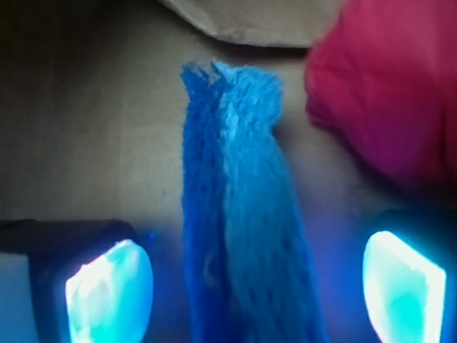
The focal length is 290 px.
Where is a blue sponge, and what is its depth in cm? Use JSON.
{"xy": [250, 265], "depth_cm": 4.3}
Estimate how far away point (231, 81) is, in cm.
5.3
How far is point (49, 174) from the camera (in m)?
0.071
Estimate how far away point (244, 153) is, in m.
0.049
